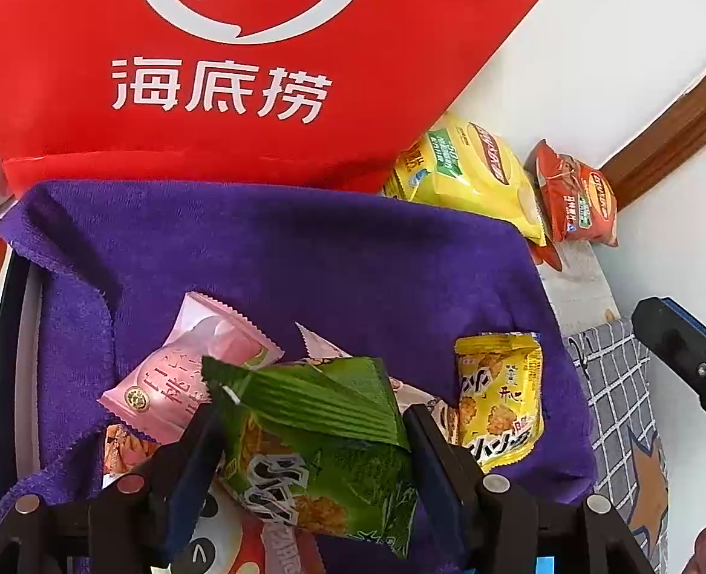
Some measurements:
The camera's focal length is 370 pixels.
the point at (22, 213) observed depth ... 5 inches
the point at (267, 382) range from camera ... 4 inches
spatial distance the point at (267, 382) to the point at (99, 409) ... 4 inches
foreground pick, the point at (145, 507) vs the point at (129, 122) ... the point at (145, 507)
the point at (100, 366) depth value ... 5 inches
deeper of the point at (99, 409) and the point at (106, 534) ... the point at (99, 409)
